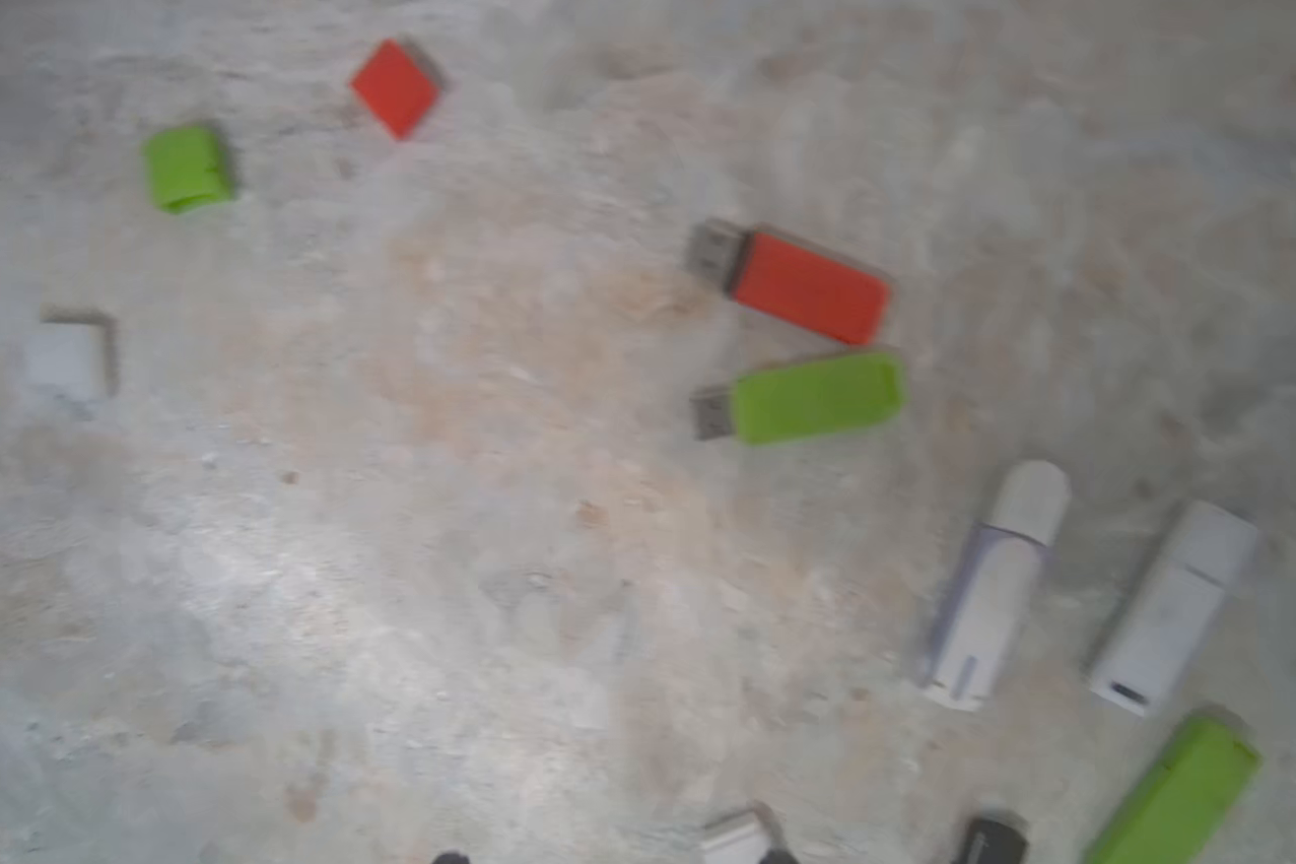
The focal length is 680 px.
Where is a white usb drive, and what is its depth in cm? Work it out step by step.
Location: (1009, 543)
Edges: (960, 568), (1030, 596)
Size in pixels = sqrt((1030 - 960)**2 + (596 - 568)**2) = 75 px
True size ~ 2.1 cm
Depth = focal length * true size / size in pixels = 680 * 2.1 / 75 = 19.0 cm
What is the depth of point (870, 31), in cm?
18.2
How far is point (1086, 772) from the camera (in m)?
0.203
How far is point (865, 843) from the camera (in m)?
0.208
